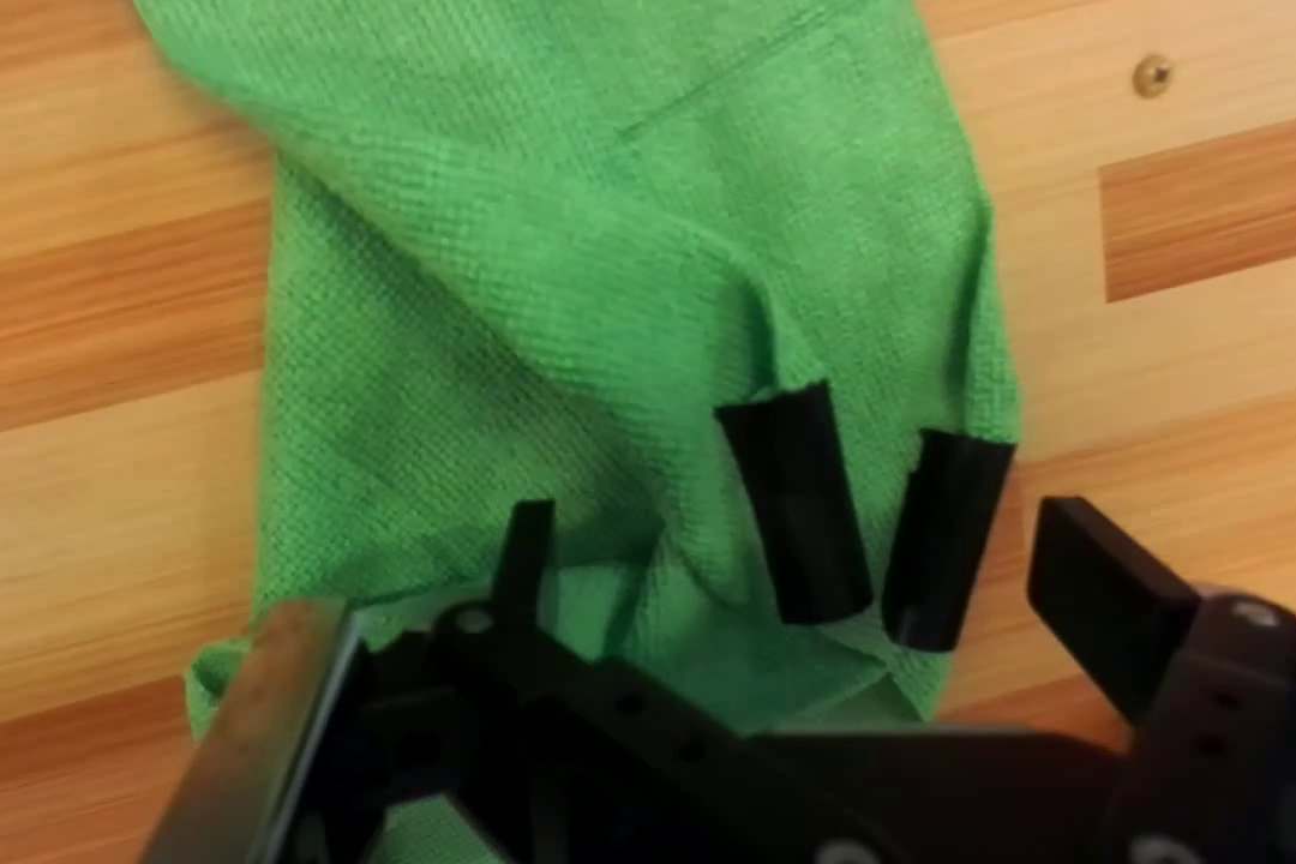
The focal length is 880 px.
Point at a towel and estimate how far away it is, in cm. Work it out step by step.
Location: (633, 220)
Endpoints: (265, 366), (1009, 366)
Apparent span = 1009 - 265 = 744 px
Actual span: about 14.9 cm
Depth = focal length * actual span / apparent span = 880 * 14.9 / 744 = 17.6 cm
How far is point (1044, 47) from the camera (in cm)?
17.3
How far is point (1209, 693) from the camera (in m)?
0.092
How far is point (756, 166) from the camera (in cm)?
17.0
